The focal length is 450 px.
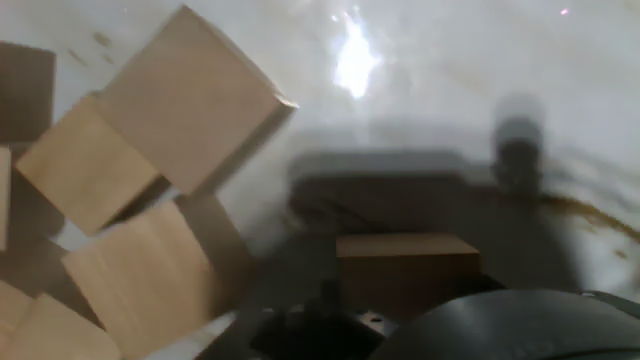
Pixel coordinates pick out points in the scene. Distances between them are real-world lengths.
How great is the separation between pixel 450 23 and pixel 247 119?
13.1cm

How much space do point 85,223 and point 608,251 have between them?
0.297 m

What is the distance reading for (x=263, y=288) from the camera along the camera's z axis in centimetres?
27.8

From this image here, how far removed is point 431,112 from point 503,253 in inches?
3.88

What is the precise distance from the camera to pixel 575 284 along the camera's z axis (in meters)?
0.285

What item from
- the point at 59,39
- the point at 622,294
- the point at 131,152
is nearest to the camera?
the point at 131,152

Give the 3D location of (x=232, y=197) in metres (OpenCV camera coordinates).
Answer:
(-0.056, 0.009, 0.268)

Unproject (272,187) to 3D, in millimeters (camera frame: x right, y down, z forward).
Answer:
(-32, 3, 268)

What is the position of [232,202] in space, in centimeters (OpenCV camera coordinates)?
(-5.6, 1.2, 26.9)

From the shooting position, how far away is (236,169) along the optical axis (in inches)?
10.42

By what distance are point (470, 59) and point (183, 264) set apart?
0.191m

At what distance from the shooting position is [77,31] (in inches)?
9.90

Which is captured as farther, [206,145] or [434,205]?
[434,205]

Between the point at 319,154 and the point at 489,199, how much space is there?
4.19 inches

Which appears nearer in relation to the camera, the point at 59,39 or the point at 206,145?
the point at 206,145

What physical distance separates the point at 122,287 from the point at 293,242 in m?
0.097

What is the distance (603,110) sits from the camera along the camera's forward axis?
0.876 feet

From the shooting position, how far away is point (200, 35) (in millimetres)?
205

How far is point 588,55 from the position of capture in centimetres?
26.1

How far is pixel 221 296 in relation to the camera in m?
0.221

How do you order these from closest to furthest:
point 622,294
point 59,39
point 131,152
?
point 131,152 < point 59,39 < point 622,294

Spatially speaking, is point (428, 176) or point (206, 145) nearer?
point (206, 145)

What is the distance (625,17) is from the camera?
0.259 meters
